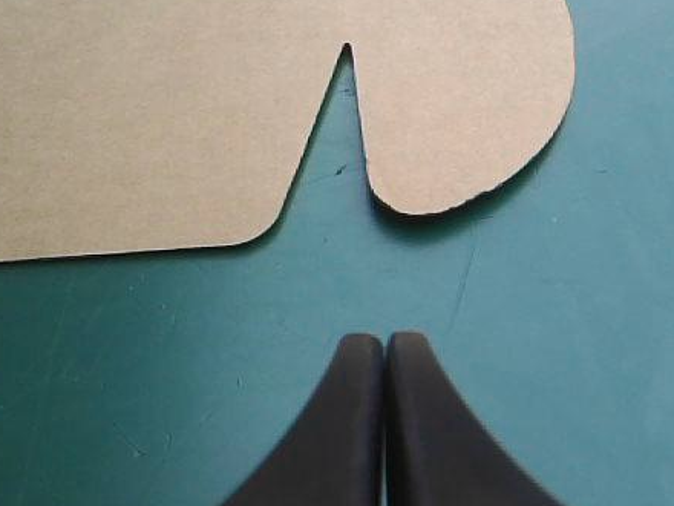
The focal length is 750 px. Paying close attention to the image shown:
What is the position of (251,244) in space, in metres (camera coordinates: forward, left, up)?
(0.279, 0.031, 0.003)

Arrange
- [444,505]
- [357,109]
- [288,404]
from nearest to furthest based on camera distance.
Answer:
[444,505], [288,404], [357,109]

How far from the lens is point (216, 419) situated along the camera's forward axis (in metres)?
0.249

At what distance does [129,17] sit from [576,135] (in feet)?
0.652

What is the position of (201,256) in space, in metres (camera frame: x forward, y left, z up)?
(0.276, 0.049, -0.001)

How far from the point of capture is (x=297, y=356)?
259mm

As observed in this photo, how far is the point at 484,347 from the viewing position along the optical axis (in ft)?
0.851

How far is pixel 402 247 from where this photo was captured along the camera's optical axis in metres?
0.277

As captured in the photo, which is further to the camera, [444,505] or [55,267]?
[55,267]

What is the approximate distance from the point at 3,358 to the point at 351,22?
0.628 feet

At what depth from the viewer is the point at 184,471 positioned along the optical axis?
0.242m

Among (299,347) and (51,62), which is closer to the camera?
(299,347)

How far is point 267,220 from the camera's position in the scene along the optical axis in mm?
281

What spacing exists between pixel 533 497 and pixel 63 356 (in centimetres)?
21.3

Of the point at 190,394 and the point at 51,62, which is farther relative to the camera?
the point at 51,62

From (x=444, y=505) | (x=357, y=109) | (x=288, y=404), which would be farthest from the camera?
(x=357, y=109)

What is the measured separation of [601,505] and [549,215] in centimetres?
10.2

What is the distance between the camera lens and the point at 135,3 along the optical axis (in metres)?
0.335

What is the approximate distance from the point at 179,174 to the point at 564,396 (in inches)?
6.31

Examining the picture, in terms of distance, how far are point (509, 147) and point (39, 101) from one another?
0.623 ft

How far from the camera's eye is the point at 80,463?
24.3 cm

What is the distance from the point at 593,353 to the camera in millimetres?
258

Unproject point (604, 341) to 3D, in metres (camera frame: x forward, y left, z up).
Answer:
(0.260, -0.091, -0.030)
